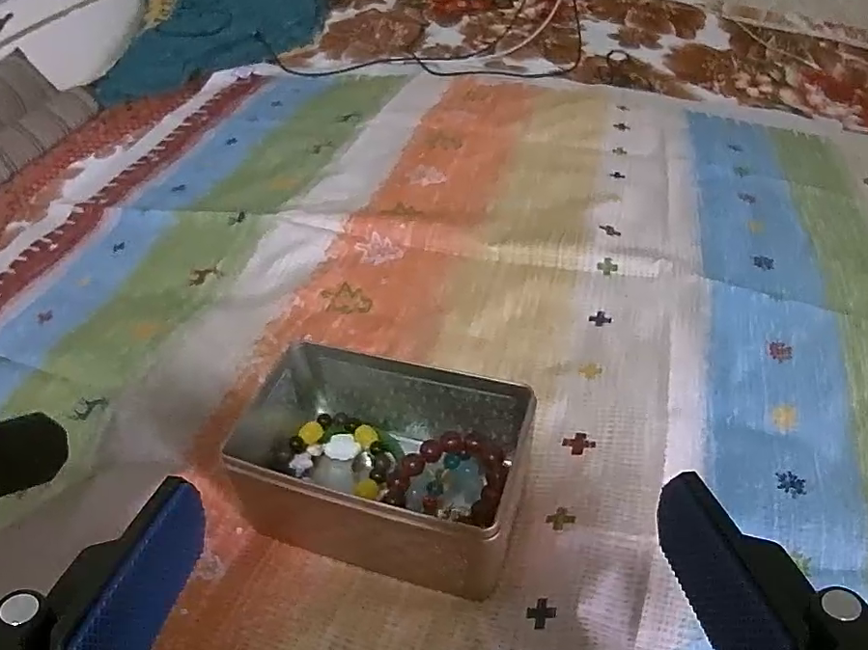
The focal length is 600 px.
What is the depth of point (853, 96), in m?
0.722
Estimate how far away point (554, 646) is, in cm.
24.8
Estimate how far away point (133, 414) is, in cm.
36.3
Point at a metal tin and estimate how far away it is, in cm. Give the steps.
Pixel: (418, 403)
Edges: (348, 562), (403, 362)
Span in pixels = sqrt((403 - 348)^2 + (562 - 362)^2) = 207 px
Real span ≈ 11.1 cm
Depth = focal length * real span / span in pixels = 600 * 11.1 / 207 = 32.2 cm
